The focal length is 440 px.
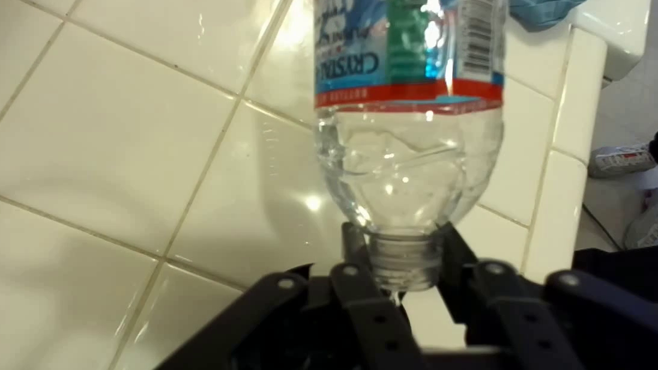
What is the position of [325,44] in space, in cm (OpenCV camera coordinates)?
(-0.1, -4.5, 14.3)

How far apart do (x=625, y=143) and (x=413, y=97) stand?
1762 millimetres

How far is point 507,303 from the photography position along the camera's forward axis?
10.4cm

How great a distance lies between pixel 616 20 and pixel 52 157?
0.458 metres

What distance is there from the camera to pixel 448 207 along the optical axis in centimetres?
14.7

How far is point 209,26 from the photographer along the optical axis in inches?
11.48

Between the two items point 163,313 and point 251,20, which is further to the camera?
point 251,20

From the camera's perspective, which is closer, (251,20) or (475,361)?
(475,361)

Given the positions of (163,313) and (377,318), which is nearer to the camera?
(377,318)

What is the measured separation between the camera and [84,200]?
9.49 inches

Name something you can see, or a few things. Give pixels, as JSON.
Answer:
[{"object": "clear plastic bottle", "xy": [410, 93]}]

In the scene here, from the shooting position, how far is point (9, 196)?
232mm

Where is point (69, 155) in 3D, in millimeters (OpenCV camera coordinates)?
(-146, -17, 246)

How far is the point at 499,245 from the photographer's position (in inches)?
11.90

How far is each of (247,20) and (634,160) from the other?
158.1cm

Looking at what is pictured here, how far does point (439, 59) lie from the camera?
13.1cm

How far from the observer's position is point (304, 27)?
1.016 feet
